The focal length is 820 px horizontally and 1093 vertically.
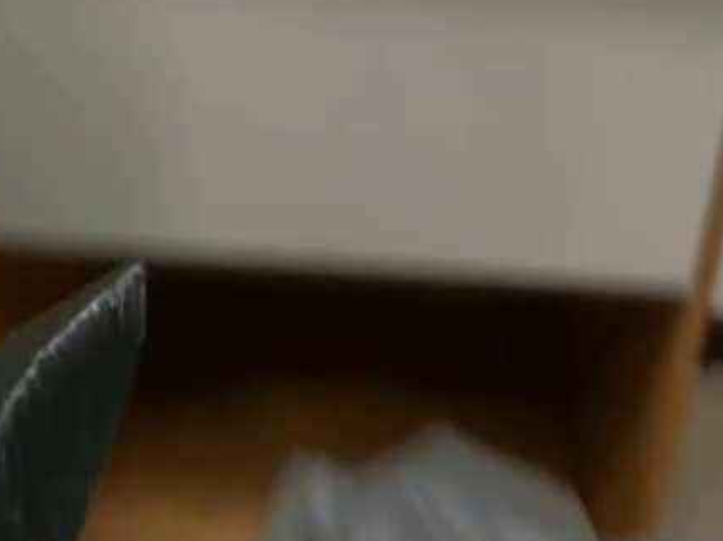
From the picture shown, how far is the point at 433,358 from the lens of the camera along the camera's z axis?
2.217 feet

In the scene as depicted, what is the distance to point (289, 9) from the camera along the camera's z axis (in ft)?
1.134

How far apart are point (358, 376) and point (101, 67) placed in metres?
0.341

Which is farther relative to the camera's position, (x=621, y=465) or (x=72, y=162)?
(x=621, y=465)

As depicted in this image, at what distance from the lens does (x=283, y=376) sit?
0.652m

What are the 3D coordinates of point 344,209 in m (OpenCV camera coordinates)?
(-0.007, -0.022, 0.385)

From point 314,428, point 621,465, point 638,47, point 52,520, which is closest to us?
point 52,520

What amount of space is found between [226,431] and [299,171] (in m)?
0.273

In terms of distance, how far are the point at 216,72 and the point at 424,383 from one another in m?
0.346

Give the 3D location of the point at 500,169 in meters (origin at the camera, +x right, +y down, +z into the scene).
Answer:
(0.064, -0.035, 0.373)

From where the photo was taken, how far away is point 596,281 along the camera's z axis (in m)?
0.397

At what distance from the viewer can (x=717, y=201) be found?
14.87 inches

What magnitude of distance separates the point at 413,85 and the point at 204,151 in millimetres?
98

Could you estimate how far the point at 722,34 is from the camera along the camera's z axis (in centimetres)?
34.2

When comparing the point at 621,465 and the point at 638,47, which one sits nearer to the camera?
the point at 638,47

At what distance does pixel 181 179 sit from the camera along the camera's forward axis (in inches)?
15.06

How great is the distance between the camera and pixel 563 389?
642 mm

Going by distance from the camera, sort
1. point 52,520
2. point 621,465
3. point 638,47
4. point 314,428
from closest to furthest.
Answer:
point 52,520 → point 638,47 → point 621,465 → point 314,428

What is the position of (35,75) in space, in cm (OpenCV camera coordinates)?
(-14.2, -6.4, 36.4)

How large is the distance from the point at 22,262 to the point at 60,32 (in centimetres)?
14.9

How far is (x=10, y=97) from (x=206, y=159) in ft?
0.286

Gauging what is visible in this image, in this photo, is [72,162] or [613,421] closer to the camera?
[72,162]

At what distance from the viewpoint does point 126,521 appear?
552 millimetres
